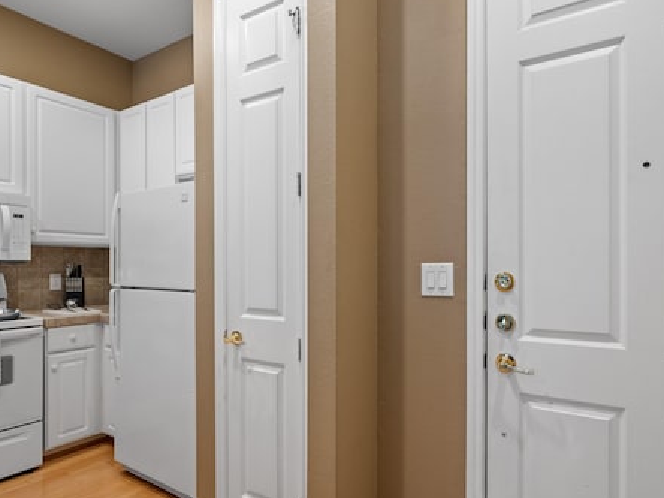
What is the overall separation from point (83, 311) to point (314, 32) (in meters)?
2.37

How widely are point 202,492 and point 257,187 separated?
136 centimetres

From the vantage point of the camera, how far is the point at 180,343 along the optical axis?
6.86ft

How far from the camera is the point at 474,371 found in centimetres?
147

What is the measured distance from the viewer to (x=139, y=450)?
7.53 feet

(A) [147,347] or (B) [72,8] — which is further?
(B) [72,8]

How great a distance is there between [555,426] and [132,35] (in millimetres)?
3508

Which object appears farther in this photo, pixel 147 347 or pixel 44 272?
pixel 44 272

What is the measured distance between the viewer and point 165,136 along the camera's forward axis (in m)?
2.92

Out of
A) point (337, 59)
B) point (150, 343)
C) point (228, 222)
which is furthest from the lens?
point (150, 343)

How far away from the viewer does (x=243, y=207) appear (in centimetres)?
180

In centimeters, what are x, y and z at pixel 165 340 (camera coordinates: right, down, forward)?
(-82, 45, 216)

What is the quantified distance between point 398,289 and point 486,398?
1.57ft

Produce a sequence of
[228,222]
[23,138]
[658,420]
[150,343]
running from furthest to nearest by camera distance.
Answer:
[23,138] → [150,343] → [228,222] → [658,420]

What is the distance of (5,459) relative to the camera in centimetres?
234

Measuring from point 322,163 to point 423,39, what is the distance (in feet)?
1.94

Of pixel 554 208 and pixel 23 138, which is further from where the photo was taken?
pixel 23 138

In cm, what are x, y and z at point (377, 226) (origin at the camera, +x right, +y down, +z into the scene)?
(17, -8, 173)

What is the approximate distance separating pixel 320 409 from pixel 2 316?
2035 millimetres

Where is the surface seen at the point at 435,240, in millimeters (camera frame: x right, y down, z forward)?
(367, -29, 1594)

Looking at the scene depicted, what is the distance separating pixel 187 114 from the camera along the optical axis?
2.79m

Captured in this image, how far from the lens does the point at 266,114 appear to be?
174cm

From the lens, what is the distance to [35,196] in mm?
2803
